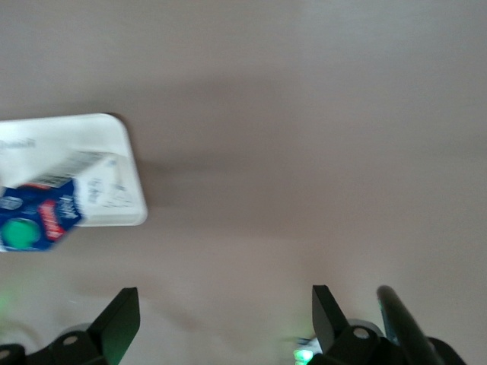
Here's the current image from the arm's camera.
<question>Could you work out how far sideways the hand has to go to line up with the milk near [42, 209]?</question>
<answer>24.9 cm to the left.</answer>
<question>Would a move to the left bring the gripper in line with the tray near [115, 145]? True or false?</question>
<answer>True.</answer>
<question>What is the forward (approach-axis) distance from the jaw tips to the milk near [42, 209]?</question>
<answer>~21.6 cm.</answer>
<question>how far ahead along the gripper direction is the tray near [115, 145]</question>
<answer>~36.9 cm.</answer>
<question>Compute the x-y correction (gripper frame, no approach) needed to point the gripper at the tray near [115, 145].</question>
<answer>21.6 cm to the left and 8.5 cm up.</answer>
